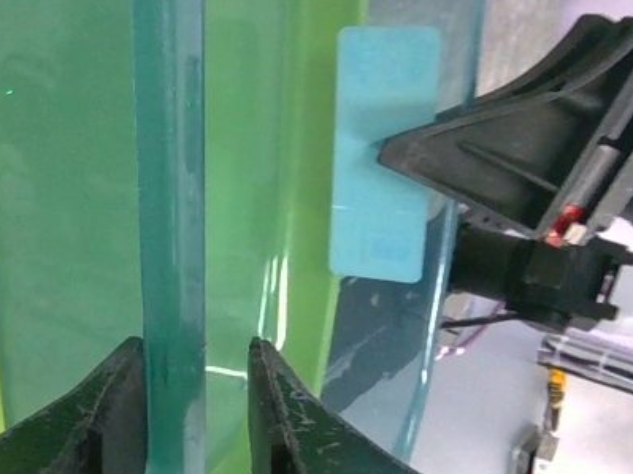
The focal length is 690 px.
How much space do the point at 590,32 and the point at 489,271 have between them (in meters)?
0.334

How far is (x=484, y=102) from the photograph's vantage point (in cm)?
33.5

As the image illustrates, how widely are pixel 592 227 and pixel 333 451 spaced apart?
0.266 metres

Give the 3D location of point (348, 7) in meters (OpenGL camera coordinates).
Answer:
(0.015, 0.117, -0.359)

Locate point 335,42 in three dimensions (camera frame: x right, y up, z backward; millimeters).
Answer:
(8, 99, -357)

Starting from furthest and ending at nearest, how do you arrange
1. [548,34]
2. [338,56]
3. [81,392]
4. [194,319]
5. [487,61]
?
[548,34] → [487,61] → [338,56] → [194,319] → [81,392]

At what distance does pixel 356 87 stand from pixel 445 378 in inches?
18.99

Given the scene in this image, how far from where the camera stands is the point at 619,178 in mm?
312

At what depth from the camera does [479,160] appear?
326mm

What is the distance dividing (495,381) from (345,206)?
0.588 metres

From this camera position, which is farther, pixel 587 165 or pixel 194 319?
pixel 587 165

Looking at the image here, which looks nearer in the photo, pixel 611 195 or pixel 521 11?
pixel 611 195

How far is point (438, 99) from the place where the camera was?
0.333 metres

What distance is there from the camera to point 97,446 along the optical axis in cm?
8.5

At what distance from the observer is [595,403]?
1058 mm

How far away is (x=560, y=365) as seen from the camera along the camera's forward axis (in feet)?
3.153

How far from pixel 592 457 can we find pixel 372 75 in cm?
95.4

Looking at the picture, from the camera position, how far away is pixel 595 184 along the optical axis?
318 millimetres

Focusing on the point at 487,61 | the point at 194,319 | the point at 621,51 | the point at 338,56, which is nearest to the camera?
the point at 194,319

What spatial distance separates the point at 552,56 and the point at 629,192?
78mm

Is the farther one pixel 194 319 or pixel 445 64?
pixel 445 64

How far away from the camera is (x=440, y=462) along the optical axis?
0.789 metres

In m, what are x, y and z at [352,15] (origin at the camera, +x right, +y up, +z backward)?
(0.017, 0.113, -0.359)
